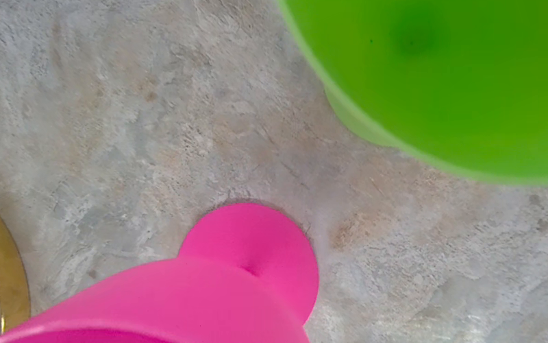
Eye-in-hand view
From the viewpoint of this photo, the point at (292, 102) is 235 millimetres away.
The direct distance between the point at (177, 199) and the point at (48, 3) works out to 109 millimetres.
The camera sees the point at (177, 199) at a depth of 247 millimetres.
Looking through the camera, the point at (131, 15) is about 244 millimetres away.
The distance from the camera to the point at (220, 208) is 242 millimetres.
